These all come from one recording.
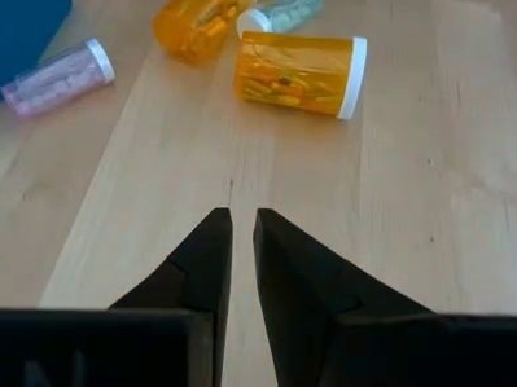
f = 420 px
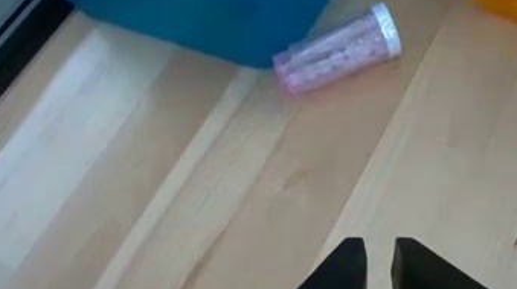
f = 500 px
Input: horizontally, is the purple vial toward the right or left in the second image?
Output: right
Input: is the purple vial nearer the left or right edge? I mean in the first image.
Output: left
